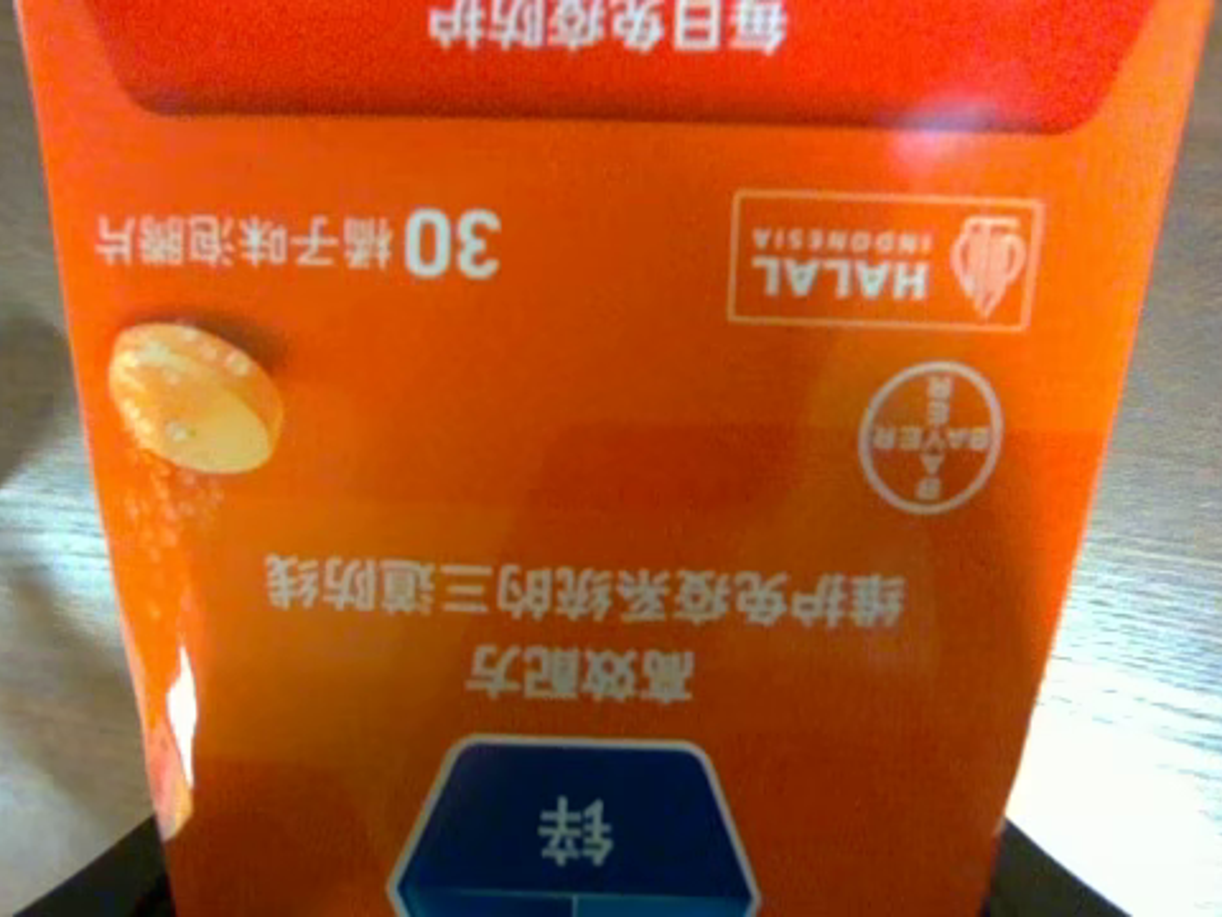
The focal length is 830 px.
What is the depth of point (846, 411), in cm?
4.9
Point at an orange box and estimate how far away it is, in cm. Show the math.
Pixel: (602, 327)
Edges: (92, 458), (1101, 458)
Size in the image = 1101 - 92 = 1009 px
Actual size ≈ 6.2 cm
Distance = focal length × actual size / size in the image = 830 × 6.2 / 1009 = 5.1 cm
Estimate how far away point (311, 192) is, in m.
0.05
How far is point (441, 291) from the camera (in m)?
0.05
